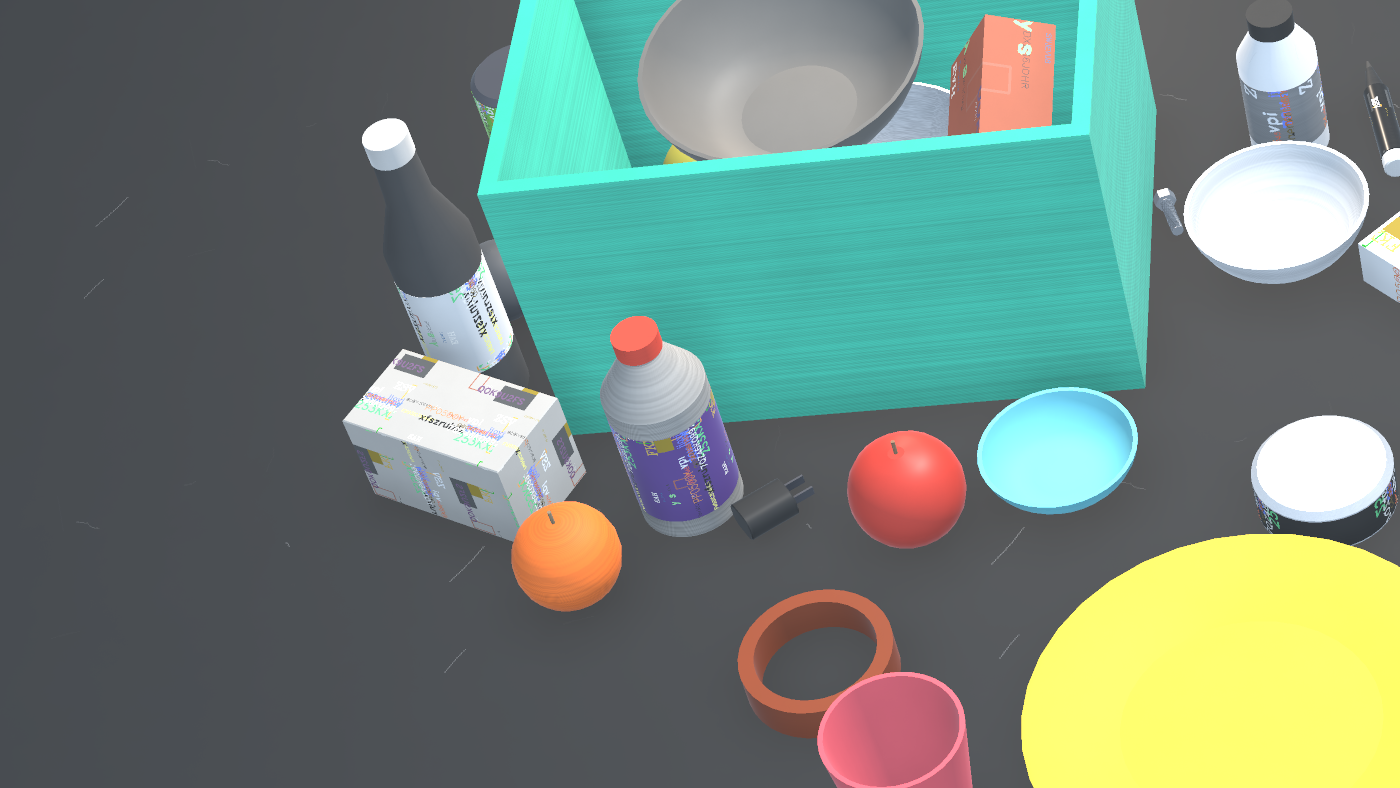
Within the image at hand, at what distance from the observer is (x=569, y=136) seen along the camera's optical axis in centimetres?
239.7

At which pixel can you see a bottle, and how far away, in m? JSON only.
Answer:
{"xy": [439, 264], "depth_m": 2.315}

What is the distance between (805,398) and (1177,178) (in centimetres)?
30.1

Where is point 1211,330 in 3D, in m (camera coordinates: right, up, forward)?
(0.326, 0.041, 2.308)

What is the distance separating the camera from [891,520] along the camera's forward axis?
2200 millimetres

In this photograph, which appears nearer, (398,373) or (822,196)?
(822,196)

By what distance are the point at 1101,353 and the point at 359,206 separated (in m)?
0.60

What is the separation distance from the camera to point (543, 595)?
7.349 ft

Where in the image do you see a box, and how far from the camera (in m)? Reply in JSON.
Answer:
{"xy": [463, 444], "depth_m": 2.294}

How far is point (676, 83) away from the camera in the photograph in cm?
233.2

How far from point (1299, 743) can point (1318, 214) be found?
1.411 ft

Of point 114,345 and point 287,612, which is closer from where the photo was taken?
point 287,612

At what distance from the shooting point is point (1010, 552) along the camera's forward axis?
7.281ft

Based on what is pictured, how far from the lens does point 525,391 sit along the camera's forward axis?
231.4cm

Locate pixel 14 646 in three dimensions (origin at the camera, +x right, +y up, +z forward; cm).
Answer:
(-44.9, -16.5, 236.9)

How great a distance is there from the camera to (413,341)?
248.1cm

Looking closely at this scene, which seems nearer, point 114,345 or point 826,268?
point 826,268

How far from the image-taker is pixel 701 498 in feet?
7.45

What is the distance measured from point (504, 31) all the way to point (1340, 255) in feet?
2.32
